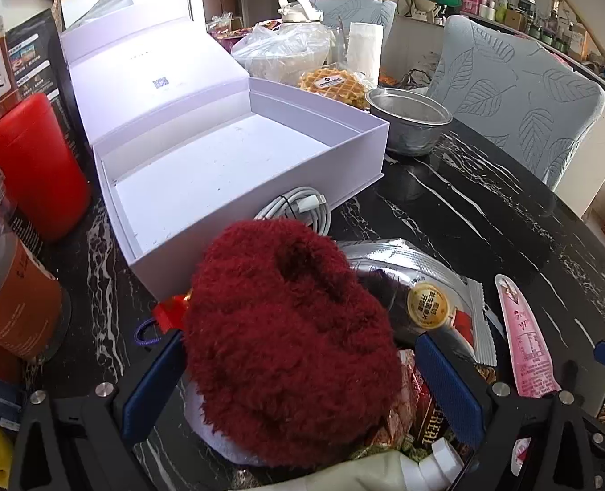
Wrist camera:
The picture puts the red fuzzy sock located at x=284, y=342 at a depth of 7cm.
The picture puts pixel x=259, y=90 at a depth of 32cm.
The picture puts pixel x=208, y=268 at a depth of 9cm.
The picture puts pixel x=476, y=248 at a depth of 19cm.
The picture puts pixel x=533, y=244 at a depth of 20cm.
